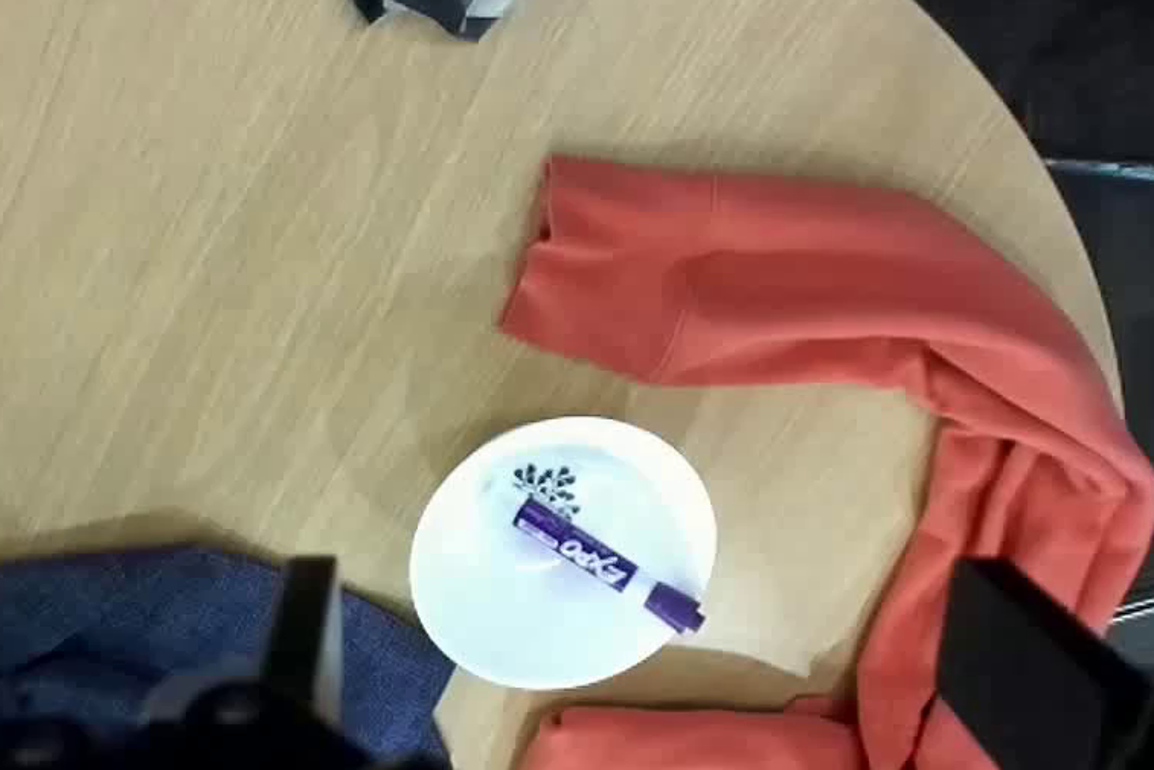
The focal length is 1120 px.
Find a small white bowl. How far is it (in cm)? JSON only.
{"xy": [487, 613], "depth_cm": 57.6}
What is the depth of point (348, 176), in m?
0.49
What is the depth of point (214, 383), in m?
0.53
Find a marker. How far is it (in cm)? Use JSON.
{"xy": [573, 545], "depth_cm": 55.7}
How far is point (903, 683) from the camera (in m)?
0.66
